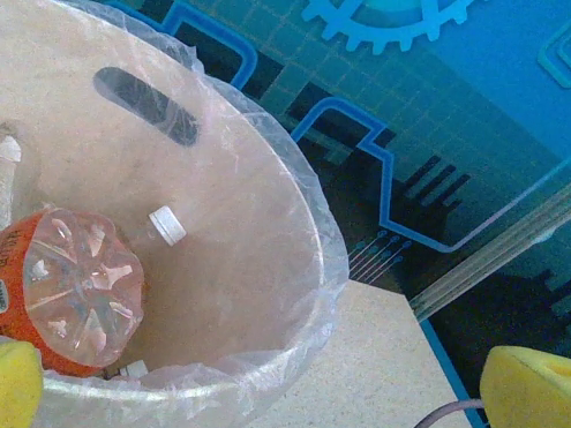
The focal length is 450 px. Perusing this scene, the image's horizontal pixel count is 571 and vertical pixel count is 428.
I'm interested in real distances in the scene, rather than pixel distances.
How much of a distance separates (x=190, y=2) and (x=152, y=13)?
4.1 cm

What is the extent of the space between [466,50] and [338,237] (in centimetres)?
42.7

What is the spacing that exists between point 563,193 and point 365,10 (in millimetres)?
573

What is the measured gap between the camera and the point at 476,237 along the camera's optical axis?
907 mm

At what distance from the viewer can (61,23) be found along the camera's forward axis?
0.28m

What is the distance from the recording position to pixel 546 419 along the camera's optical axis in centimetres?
7.8

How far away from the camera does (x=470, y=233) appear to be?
89.2 cm

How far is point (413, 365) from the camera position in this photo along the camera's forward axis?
83.7 centimetres

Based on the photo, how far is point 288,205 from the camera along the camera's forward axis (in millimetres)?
305

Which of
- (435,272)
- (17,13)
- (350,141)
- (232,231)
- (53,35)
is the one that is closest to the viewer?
(17,13)

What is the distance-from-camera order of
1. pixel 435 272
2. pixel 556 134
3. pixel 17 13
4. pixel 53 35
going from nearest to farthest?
pixel 17 13 < pixel 53 35 < pixel 556 134 < pixel 435 272

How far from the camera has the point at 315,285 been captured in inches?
9.62

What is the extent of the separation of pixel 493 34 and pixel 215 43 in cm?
35.4

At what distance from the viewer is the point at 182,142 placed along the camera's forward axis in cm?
34.3

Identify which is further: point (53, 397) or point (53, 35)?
point (53, 35)

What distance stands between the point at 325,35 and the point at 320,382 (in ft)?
1.53

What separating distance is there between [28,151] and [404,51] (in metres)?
0.45

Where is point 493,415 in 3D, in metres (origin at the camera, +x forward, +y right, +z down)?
(0.094, 0.042, 0.041)

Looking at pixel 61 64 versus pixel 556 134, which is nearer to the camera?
pixel 61 64

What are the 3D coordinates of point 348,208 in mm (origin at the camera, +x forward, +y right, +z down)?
(749, 103, -10)

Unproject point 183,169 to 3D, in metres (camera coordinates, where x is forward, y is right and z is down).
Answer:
(0.350, -0.080, -0.036)

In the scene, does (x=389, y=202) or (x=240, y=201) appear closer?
(x=240, y=201)

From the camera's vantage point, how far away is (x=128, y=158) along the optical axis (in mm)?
356
